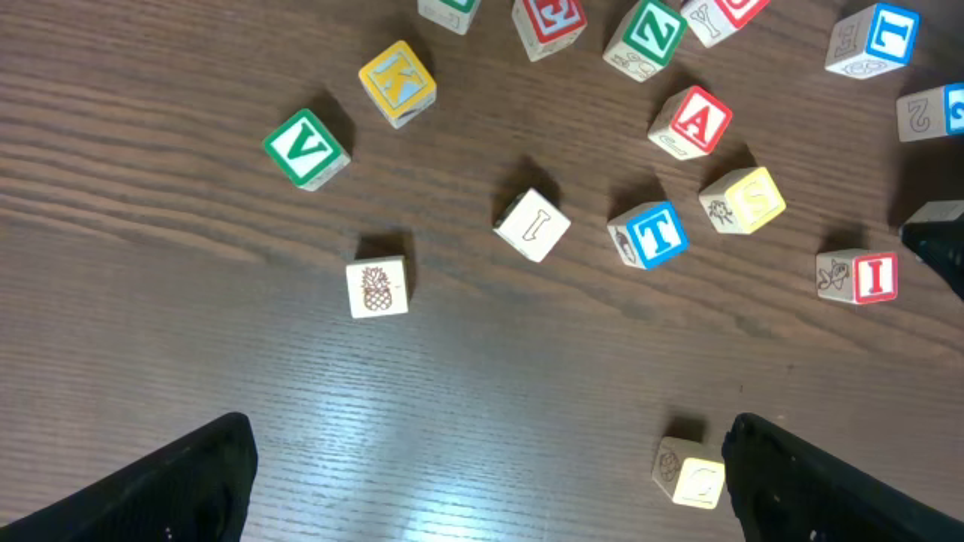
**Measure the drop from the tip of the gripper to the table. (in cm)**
20.6 cm

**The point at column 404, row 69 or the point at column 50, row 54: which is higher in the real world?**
the point at column 404, row 69

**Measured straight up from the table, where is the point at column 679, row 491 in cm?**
3.1 cm

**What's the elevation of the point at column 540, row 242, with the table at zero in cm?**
3.0 cm

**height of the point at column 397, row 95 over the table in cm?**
3.0 cm

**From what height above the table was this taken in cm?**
29.7 cm

